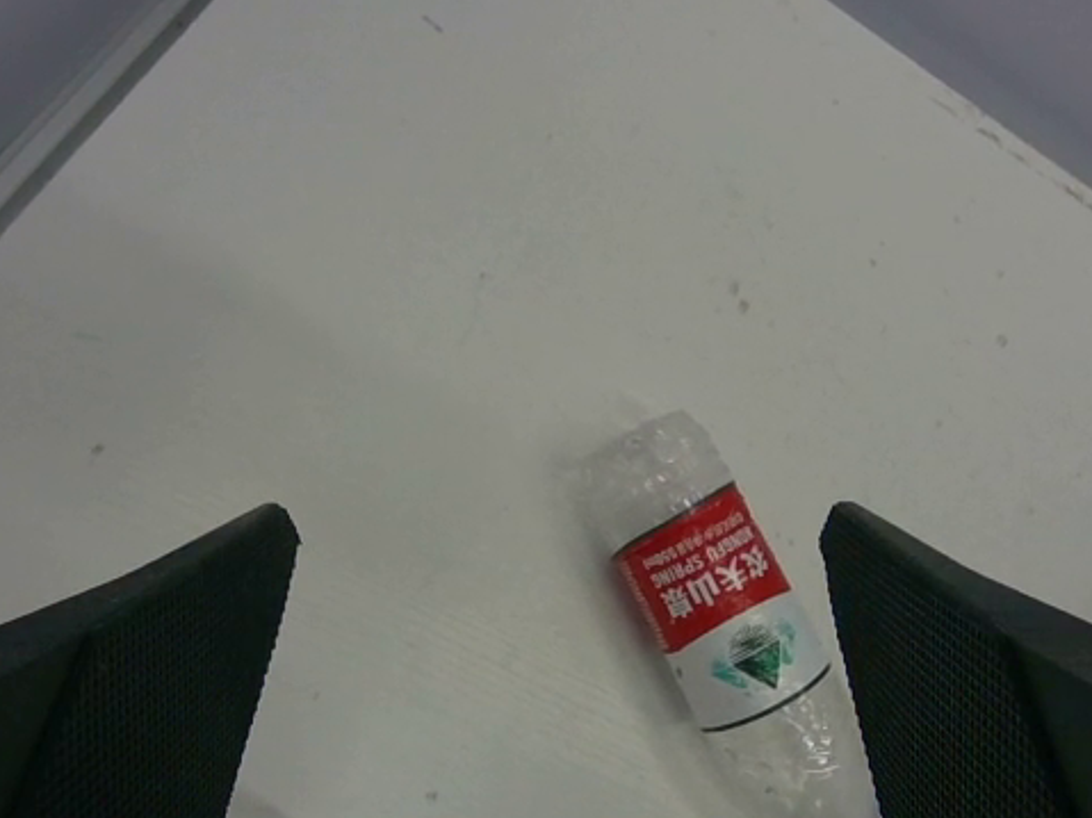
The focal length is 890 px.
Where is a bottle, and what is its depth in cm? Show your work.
Position in the image: (742, 643)
Endpoints: (703, 728), (828, 663)
Size in pixels = √((828 − 703)² + (728 − 663)²) = 141 px
Physical size ≈ 5.9 cm
Depth = focal length × physical size / size in pixels = 890 × 5.9 / 141 = 37.2 cm
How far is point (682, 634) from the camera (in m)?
0.364
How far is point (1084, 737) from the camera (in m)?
0.069
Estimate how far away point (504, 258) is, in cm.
43.6
